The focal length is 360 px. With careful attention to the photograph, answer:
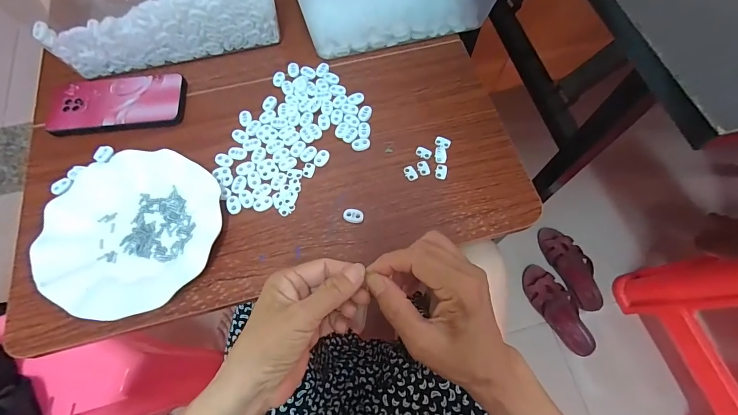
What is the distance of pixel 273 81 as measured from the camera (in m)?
0.482

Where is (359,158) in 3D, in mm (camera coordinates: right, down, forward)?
(-11, -61, 438)

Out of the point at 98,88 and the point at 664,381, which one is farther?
the point at 664,381

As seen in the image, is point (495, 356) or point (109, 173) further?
point (109, 173)

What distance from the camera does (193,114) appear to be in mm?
473

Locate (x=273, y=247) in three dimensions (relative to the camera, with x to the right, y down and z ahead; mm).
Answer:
(-107, 45, 396)

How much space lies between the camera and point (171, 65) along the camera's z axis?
1.635ft

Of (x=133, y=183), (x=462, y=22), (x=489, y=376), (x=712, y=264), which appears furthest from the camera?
(x=712, y=264)

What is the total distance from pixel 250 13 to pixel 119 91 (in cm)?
20.2

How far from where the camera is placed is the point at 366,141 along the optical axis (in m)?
0.443

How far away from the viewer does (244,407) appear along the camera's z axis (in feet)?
0.776

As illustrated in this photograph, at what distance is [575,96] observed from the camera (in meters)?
0.480

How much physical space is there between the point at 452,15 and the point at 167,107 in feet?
1.358

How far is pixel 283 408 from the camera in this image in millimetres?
432

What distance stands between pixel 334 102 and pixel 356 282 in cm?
27.8

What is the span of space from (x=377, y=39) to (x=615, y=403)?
107.4 cm

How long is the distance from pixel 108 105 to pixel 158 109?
7.0 cm

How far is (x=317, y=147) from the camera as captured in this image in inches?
17.30

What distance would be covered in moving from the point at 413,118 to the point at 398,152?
0.054 metres

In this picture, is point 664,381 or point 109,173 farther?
point 664,381

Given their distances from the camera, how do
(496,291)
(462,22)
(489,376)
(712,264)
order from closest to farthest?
(489,376)
(496,291)
(462,22)
(712,264)

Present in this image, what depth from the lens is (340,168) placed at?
43.5 centimetres

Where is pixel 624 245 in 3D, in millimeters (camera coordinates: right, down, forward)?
(643, 94, 894)
